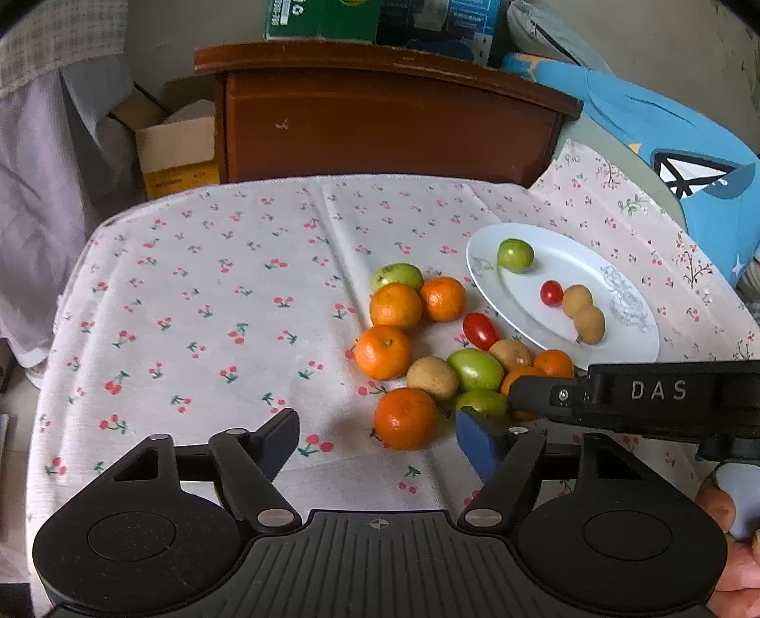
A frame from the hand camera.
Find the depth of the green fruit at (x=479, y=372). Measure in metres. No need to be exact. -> The depth is 0.19 metres.
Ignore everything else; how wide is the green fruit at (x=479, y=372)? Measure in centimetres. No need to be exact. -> Approximately 3 centimetres.
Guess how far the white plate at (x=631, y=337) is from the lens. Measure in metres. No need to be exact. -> It's roughly 0.26 metres from the lens.
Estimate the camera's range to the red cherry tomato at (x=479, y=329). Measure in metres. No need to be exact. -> 0.23 metres.
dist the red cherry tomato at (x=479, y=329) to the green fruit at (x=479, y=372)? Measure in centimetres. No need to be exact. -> I get 4 centimetres.
